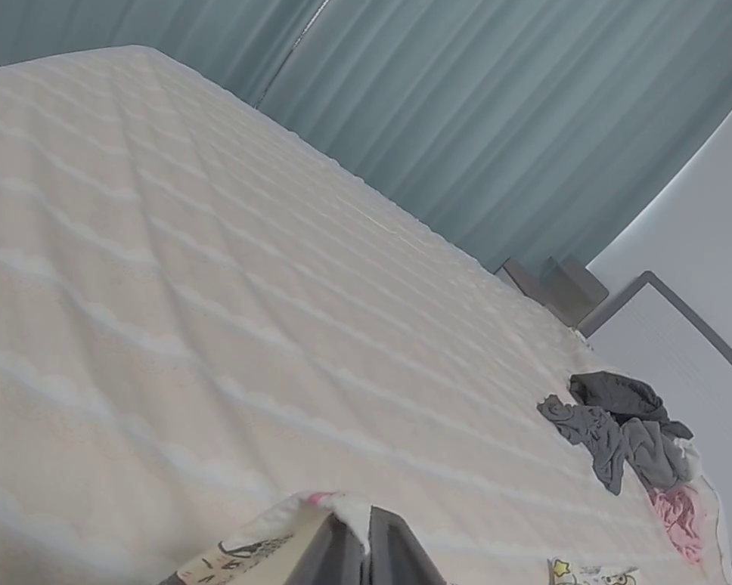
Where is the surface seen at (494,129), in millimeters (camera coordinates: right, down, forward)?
(493, -627, 1404)

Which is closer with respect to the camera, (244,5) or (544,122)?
(244,5)

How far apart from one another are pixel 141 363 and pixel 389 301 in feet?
1.339

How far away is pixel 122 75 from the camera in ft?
1.956

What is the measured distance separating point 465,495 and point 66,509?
0.343 meters

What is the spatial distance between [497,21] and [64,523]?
5.205ft

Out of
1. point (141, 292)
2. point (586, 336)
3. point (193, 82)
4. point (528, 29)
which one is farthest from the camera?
point (586, 336)

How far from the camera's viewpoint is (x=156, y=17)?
3.314ft

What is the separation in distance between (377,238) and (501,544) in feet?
1.990

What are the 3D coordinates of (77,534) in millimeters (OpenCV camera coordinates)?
(-140, 116, 142)

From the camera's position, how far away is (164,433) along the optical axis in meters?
0.216

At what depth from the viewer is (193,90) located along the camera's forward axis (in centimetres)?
78.0

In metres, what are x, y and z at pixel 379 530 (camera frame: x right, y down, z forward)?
(0.003, 0.051, 0.075)

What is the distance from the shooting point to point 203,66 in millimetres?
1131

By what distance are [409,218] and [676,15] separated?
1.488 metres

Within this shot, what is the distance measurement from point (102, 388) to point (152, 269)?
13.2 cm

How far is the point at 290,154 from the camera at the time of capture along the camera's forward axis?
2.859ft

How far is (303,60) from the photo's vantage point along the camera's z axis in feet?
3.856

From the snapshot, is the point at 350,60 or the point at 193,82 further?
the point at 350,60

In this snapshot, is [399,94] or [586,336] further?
[586,336]

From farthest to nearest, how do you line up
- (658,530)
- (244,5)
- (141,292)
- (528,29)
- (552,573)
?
(528,29) > (244,5) > (658,530) > (552,573) > (141,292)

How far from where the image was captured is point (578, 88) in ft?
4.362

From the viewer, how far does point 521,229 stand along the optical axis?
1.704 m
